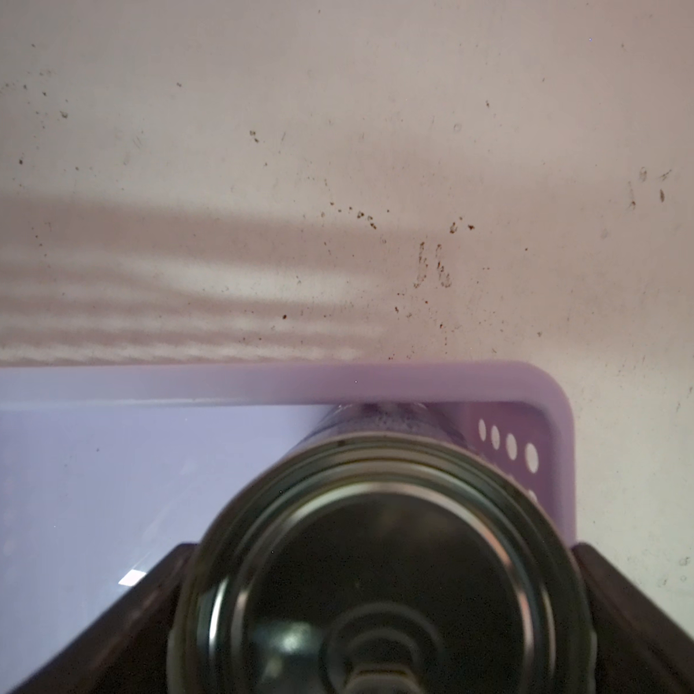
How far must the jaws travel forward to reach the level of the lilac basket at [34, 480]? 7.5 centimeters.
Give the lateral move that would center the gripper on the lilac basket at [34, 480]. Left by 17.1 centimeters.
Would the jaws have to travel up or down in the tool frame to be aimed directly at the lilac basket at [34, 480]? Down.
